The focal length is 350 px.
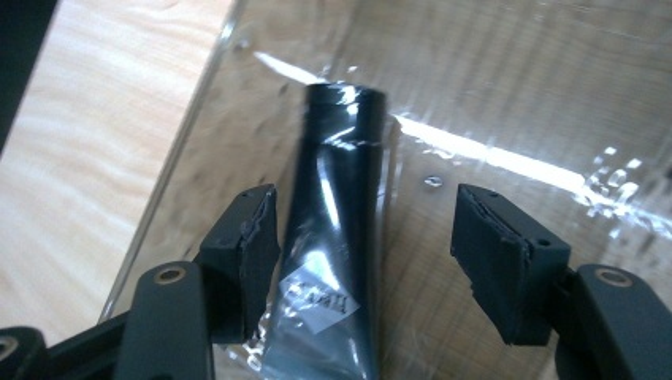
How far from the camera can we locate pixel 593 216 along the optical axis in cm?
14.0

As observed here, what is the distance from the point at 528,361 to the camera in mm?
142

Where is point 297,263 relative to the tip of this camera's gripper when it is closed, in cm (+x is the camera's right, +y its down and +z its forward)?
(-2.5, 2.5, 3.4)

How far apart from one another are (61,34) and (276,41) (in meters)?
0.214

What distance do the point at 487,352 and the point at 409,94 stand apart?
122mm

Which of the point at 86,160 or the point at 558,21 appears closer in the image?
the point at 558,21

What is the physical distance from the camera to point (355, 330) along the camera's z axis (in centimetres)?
14.2

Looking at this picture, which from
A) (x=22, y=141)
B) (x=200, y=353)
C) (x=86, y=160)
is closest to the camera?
(x=200, y=353)

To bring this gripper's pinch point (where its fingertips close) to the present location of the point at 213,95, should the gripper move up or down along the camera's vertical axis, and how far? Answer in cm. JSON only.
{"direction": "up", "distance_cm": 3.9}

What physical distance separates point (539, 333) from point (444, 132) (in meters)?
0.104

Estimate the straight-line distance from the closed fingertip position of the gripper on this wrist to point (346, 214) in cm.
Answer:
2.7

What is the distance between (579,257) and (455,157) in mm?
64

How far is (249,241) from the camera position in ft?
0.244

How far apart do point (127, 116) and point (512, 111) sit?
22.7 cm

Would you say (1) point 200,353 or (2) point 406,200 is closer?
(1) point 200,353

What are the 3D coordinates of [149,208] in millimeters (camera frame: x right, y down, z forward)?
(-64, 6, 119)

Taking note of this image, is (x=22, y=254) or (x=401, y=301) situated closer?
(x=401, y=301)

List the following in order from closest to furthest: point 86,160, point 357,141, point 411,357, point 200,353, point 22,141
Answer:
point 200,353 < point 357,141 < point 411,357 < point 86,160 < point 22,141

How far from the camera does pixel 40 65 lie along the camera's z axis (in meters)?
0.255

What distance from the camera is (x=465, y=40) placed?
15.9 cm

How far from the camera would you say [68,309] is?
0.231m

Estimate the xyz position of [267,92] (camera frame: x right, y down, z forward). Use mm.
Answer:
(-29, -42, 148)

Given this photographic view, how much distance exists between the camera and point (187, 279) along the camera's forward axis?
6.5 cm

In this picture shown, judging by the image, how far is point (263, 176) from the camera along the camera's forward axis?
172 mm

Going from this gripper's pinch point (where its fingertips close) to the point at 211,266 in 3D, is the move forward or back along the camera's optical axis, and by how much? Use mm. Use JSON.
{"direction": "back", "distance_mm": 42}

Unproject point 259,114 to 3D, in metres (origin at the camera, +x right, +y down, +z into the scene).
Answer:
(-0.033, -0.032, 0.148)

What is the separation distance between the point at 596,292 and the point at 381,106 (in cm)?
9.7
